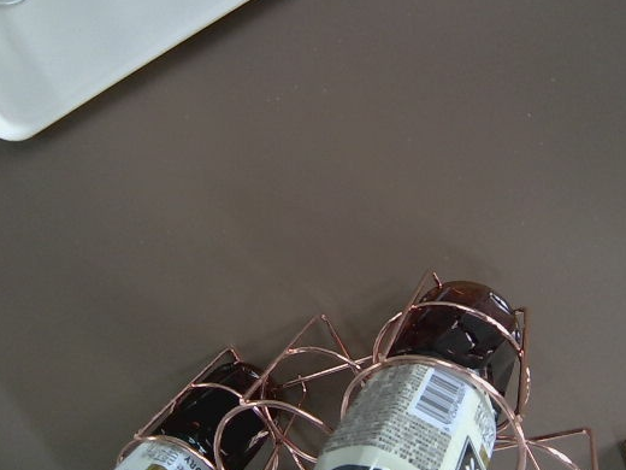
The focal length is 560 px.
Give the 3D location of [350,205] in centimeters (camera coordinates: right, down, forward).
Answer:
(2.5, -2.0, 36.9)

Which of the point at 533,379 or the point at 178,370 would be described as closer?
the point at 533,379

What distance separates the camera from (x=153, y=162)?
15.44 inches

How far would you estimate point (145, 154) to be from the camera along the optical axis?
1.285 feet

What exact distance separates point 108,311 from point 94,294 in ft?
0.058

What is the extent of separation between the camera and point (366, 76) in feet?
1.100

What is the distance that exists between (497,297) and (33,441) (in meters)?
0.454

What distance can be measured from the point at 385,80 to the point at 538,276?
6.25 inches

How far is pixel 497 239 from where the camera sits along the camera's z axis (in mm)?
353

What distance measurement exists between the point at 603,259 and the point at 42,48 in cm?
39.3

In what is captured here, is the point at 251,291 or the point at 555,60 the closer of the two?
the point at 555,60

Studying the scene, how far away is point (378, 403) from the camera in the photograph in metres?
0.238

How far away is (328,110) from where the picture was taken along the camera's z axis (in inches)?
13.73

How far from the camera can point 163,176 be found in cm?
39.5

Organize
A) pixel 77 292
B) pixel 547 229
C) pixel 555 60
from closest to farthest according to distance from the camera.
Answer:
pixel 555 60, pixel 547 229, pixel 77 292

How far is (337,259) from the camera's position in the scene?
0.386 metres

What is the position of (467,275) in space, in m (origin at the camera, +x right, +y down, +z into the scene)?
(0.102, 0.027, 0.368)

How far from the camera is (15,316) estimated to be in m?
0.480

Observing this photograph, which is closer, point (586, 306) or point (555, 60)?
point (555, 60)

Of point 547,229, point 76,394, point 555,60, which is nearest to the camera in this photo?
point 555,60

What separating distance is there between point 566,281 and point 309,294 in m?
0.171

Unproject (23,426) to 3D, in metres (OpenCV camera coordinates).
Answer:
(-0.270, 0.178, 0.529)

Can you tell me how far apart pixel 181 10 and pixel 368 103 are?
13.1 cm
